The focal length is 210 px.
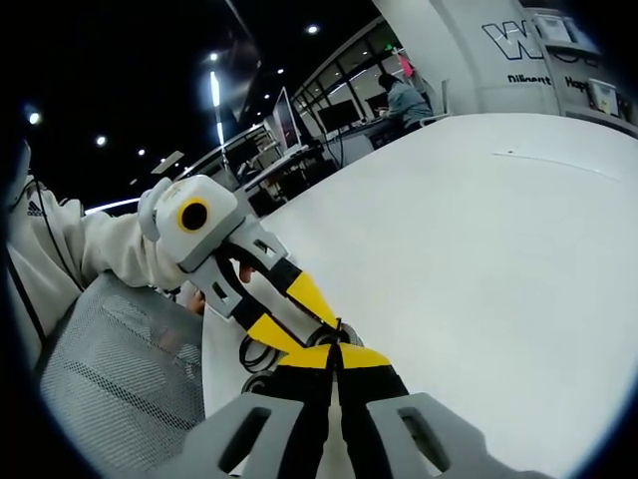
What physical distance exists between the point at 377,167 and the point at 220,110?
13.949 ft

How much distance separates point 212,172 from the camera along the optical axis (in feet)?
14.338

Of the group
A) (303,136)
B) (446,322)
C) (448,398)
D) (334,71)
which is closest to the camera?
(448,398)

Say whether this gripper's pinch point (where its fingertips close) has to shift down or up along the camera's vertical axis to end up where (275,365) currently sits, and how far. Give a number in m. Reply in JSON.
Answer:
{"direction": "down", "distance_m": 0.044}

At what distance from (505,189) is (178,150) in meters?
5.318

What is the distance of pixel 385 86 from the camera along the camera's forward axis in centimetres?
166.8

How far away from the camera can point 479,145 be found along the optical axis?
342mm

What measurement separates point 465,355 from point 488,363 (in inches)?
0.71

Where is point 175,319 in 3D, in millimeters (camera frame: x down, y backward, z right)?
(115, -248, -233)

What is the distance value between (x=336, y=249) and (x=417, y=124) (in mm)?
1907

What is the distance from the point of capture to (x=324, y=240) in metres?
0.304

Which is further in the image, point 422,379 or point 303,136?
point 303,136

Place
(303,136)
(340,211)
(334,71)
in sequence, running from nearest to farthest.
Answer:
1. (340,211)
2. (303,136)
3. (334,71)

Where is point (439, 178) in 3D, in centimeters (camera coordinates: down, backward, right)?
(-11.0, -30.0, 18.2)

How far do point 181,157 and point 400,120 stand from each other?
4.773 m

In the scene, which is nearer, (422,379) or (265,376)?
(422,379)

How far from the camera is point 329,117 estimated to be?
2300mm

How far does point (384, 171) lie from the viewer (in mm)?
450

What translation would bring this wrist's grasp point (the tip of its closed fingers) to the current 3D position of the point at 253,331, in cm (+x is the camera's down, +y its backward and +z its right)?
(0.0, -0.9, -5.7)

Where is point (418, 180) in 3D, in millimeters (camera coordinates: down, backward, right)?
(-113, -331, 156)

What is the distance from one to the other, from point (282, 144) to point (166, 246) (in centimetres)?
87.5

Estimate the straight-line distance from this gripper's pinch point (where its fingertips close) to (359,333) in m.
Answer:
0.035

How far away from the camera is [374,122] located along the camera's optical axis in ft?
6.357

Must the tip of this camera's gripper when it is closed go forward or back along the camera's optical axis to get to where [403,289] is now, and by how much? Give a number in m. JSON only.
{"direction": "forward", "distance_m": 0.042}

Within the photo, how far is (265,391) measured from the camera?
58mm

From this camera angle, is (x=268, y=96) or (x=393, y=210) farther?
(x=268, y=96)

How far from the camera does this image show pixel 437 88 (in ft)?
5.033
